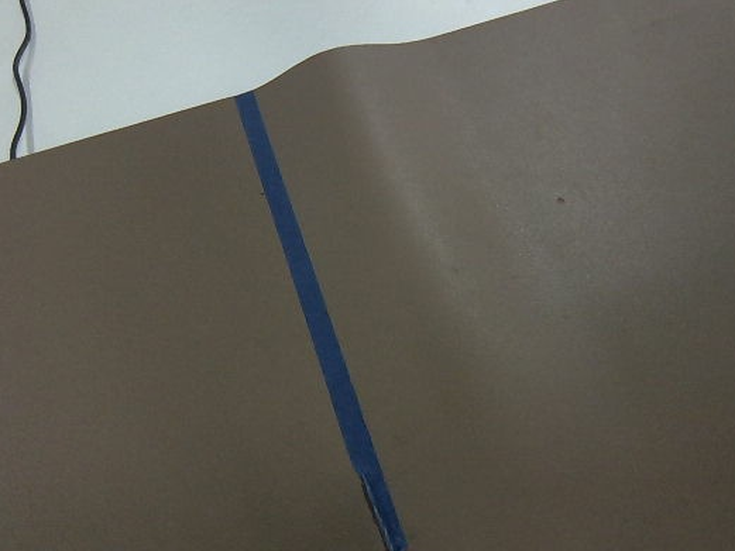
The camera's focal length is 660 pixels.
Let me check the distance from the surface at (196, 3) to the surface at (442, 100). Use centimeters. 29
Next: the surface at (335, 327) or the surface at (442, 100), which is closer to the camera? surface at (335, 327)
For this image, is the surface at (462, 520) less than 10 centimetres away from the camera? Nope
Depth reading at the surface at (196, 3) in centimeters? 53
